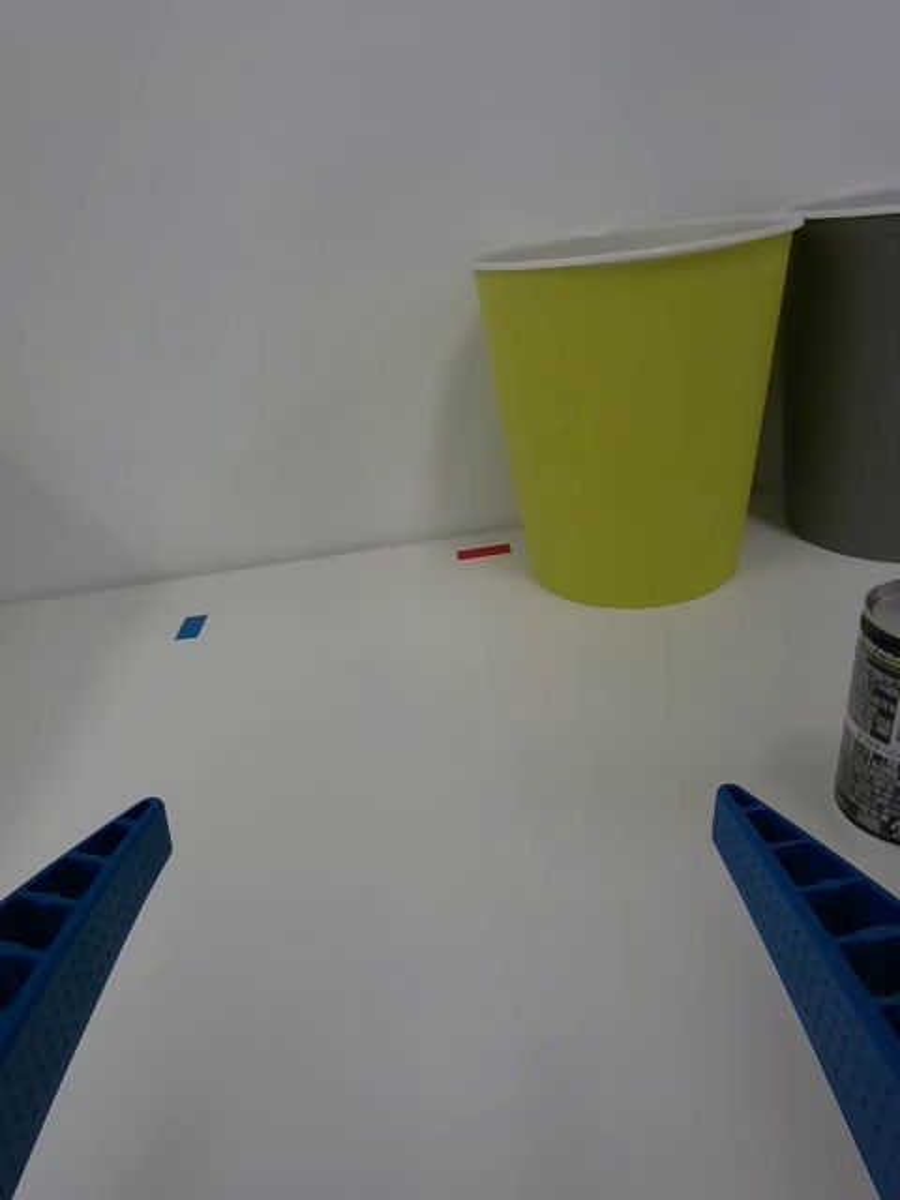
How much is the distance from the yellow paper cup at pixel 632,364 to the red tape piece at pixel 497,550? 23.7 centimeters
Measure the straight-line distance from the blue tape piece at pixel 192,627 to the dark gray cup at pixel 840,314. 51.2 centimeters
